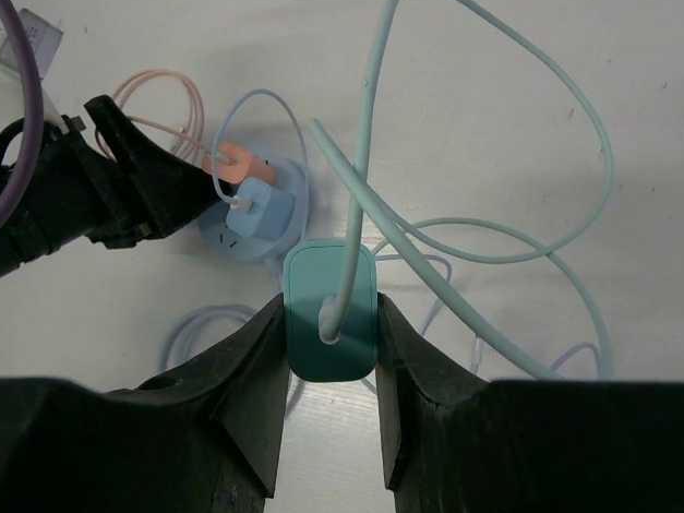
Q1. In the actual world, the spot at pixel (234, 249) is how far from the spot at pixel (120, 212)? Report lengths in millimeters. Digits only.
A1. 99

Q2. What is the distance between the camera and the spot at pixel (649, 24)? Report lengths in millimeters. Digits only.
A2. 304

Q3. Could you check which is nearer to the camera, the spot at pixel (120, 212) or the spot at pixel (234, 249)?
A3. spot at pixel (120, 212)

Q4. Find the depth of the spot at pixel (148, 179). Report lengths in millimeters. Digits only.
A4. 303

